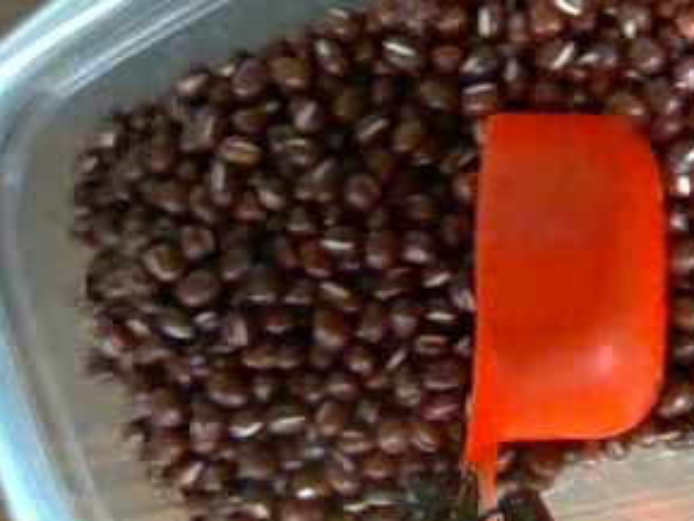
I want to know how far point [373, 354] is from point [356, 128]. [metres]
0.040 m
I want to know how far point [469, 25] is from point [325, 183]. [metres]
0.037 m
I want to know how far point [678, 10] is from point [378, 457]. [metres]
0.091 m
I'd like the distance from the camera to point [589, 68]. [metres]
0.121 m
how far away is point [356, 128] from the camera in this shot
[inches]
5.5 in
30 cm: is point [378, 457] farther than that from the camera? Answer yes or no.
no
